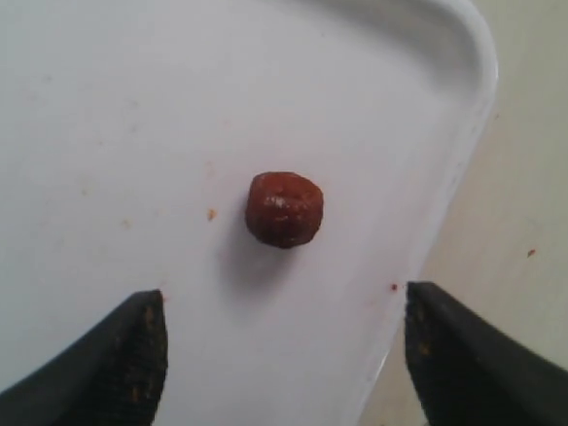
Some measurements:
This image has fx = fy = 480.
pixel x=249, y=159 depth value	0.151 meters
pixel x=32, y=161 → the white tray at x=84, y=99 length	0.023 meters
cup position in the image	No cup in view
